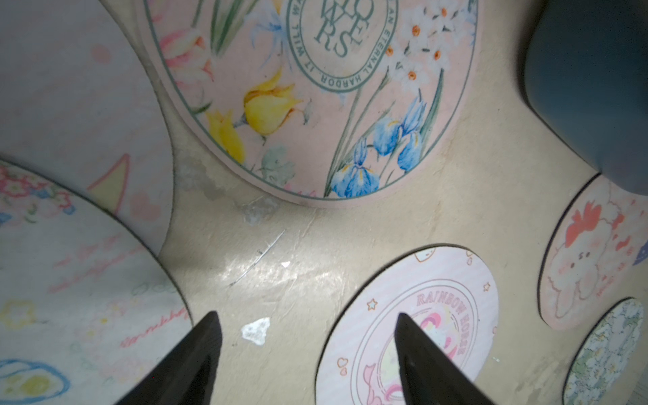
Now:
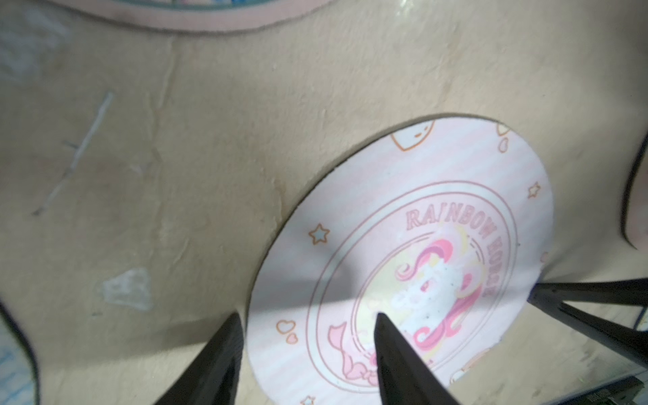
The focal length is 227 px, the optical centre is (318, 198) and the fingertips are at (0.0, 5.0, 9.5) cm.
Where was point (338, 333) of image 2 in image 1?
[370, 371]
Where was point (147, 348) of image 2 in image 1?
[251, 371]
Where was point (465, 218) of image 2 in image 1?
[448, 300]
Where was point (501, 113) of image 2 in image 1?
[463, 243]
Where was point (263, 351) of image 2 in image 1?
[325, 379]
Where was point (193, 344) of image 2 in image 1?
[276, 369]
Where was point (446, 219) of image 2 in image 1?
[438, 301]
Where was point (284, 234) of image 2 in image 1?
[355, 303]
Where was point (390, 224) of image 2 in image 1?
[408, 301]
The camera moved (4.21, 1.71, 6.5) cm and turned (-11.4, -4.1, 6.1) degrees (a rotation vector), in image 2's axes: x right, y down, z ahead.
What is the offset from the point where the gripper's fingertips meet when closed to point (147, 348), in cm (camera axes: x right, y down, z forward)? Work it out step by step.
Match in image 1: (251, 371)
Lens distortion: small
With the camera's turn undone = (251, 371) rotated by (11.4, 4.1, -6.1) degrees = (289, 311)
Disparity in x = 289 − 147 = 142 px
Pixels from centre = 289 − 318 = -29 px
Depth = (focal length × move right − pixels from centre × move ahead) / disparity = (227 × 4.21 − (-29) × 6.5) / 142 = (955.67 − (-188.5)) / 142 = 1144.17 / 142 = 8.1 cm
Right of the camera ≈ -6.2 cm
Down from the camera ≈ 5.0 cm
Offset = (right, down, depth) − fingertips = (-6.2, 5.0, 8.1) − (0.0, 5.0, 9.5) = (-6.2, 0.0, -1.4) cm
Between the fingers? no
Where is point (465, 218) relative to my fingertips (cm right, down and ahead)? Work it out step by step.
Match in image 1: (448, 300)
Lens distortion: small, but non-square pixels can throw off triangulation
Depth ≈ 10.2 cm
Right of the camera = (x − centre x) × depth / focal length = (465 − 318) × 10.2 / 227 = 6.6 cm
Down from the camera = (y − centre y) × depth / focal length = (218 − 198) × 10.2 / 227 = 0.9 cm
Offset = (right, down, depth) − fingertips = (6.6, 0.9, 10.2) − (0.0, 5.0, 9.5) = (6.6, -4.1, 0.7) cm
Between the fingers? no
